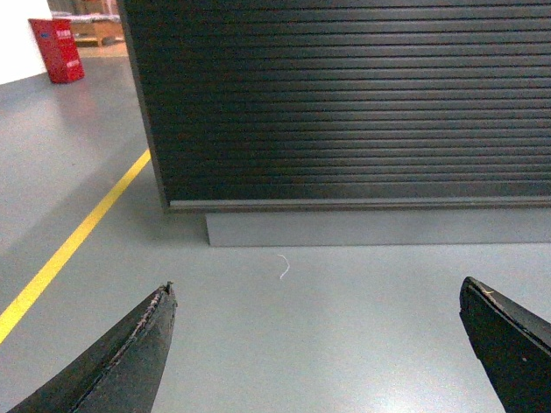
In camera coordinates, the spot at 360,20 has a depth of 71 centimetres.
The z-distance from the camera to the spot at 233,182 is 90 centimetres.
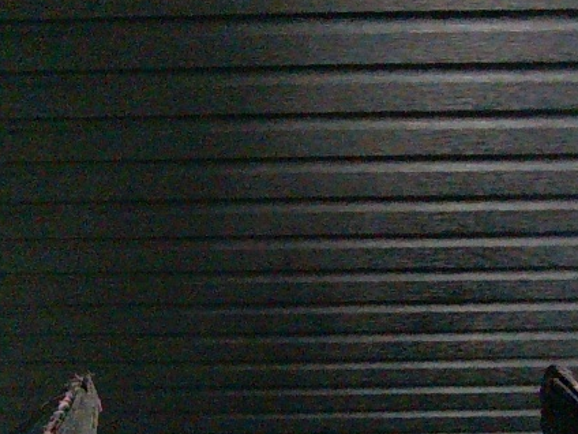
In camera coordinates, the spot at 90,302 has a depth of 32 centimetres.
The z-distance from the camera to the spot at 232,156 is 28 centimetres.
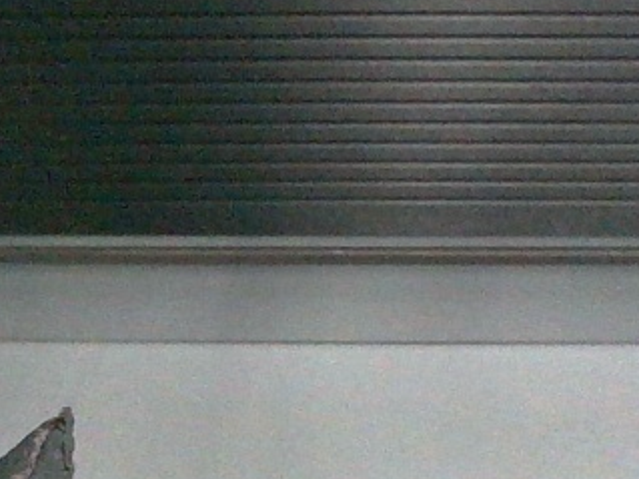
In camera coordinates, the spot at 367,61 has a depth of 82 centimetres.
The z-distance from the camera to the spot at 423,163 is 86 centimetres.
